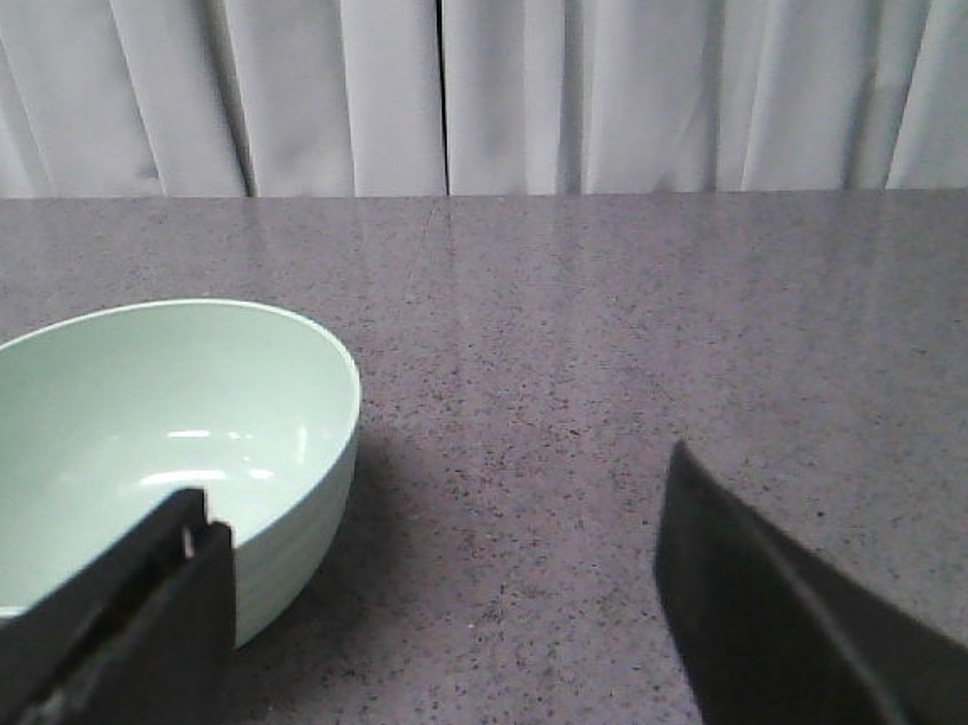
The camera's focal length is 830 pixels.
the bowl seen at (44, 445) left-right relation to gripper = left
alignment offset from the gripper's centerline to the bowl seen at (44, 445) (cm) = left by 19.0, then down by 13.4
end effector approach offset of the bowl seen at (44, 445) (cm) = 26.1
